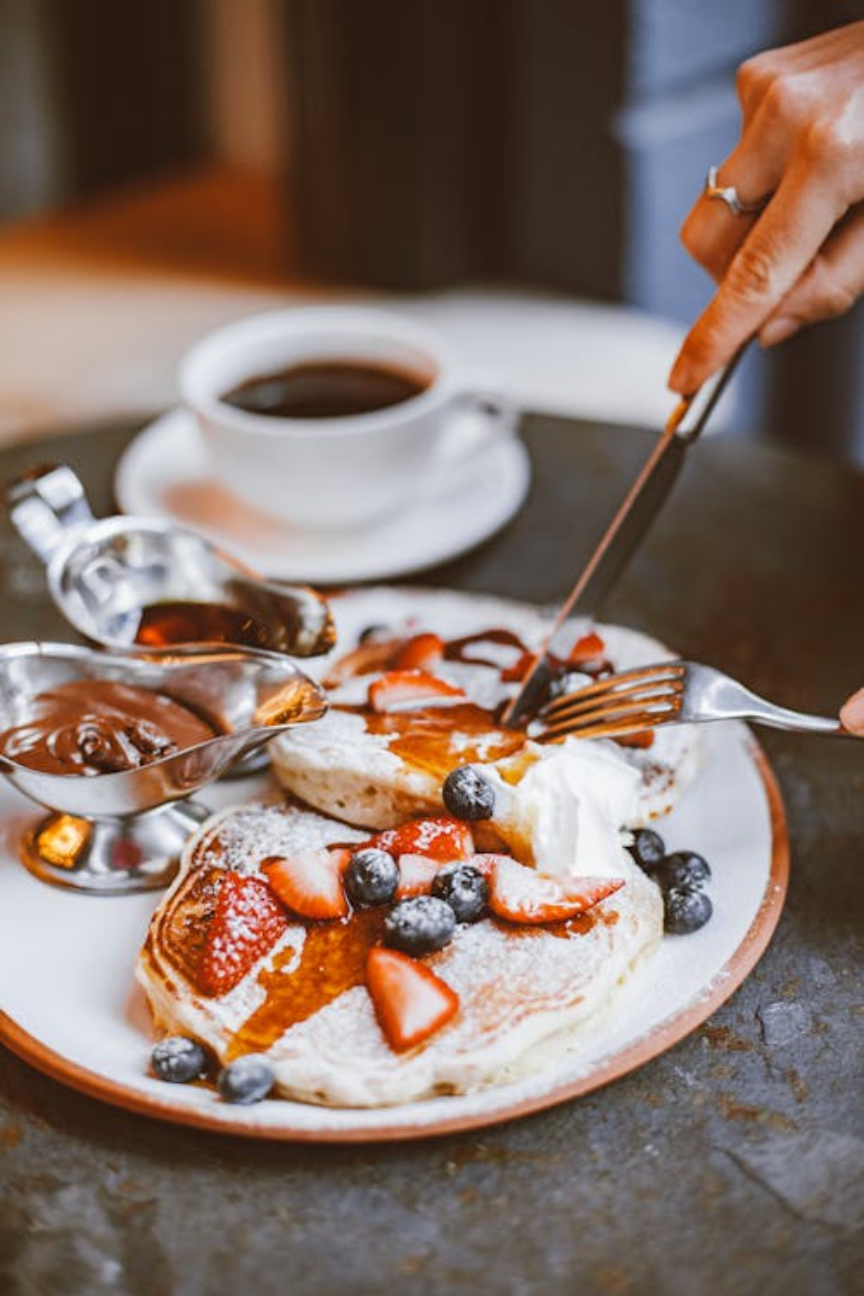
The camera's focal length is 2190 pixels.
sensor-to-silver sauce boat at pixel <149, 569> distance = 0.683 metres
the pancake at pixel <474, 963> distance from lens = 0.547 metres
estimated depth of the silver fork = 0.599 metres
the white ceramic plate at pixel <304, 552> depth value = 0.745 metres
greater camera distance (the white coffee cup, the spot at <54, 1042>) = the white coffee cup
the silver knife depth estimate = 0.639 metres
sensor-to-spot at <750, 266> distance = 0.618 metres
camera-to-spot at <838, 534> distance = 0.753 metres
